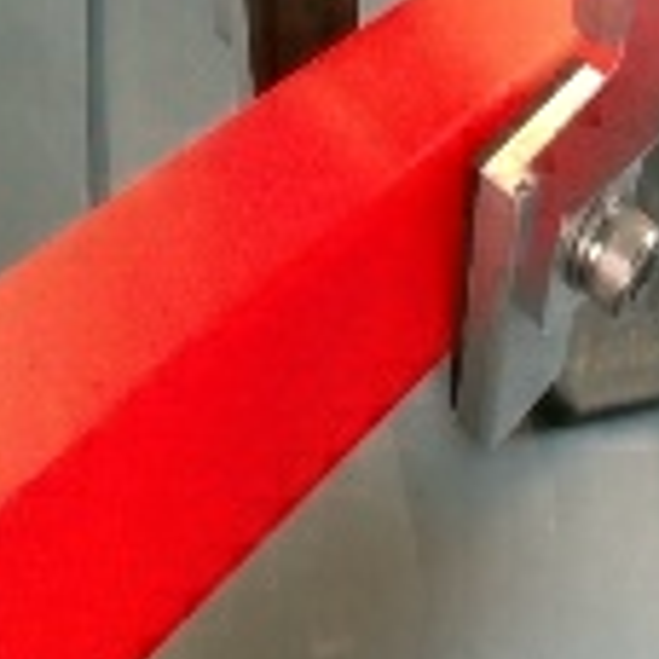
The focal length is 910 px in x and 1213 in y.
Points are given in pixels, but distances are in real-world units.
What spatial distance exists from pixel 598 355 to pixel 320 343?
0.626 ft

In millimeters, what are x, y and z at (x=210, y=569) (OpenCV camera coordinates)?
(-15, 24, 117)

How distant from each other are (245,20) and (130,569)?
73mm

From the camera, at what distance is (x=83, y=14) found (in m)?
0.385

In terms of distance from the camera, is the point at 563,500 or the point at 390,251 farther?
the point at 563,500

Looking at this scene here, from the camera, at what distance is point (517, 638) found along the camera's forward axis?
248 millimetres

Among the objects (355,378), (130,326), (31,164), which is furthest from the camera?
(31,164)

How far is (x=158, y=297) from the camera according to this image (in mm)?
109

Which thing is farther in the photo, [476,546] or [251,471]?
[476,546]

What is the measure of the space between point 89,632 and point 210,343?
1.16 inches

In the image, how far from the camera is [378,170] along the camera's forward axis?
0.403 ft

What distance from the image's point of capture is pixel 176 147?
1.166 ft

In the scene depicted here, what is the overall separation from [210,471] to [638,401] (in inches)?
7.99

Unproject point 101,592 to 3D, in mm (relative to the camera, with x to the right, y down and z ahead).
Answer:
(-27, 23, 105)

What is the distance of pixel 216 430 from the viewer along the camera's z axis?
4.38 inches

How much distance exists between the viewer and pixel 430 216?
0.129m

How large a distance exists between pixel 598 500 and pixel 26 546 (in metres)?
0.210

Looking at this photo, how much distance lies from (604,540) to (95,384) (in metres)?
0.199

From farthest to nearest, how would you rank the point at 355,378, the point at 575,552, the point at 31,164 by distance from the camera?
the point at 31,164 → the point at 575,552 → the point at 355,378

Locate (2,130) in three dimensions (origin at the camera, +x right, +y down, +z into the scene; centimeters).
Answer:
(-11.0, -5.0, 31.3)

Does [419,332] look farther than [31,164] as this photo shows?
No

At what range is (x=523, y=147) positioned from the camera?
0.118 meters

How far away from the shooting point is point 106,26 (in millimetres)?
395
